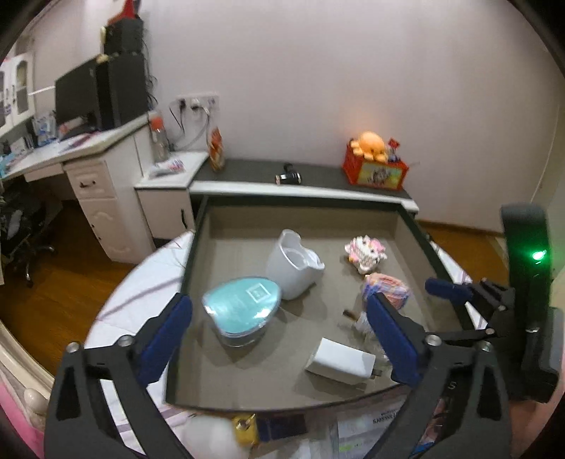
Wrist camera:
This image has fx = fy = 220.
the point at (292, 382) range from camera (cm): 16
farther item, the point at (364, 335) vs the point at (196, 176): point at (196, 176)
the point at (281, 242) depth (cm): 21
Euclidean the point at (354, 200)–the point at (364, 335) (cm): 18
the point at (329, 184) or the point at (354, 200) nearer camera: point at (354, 200)
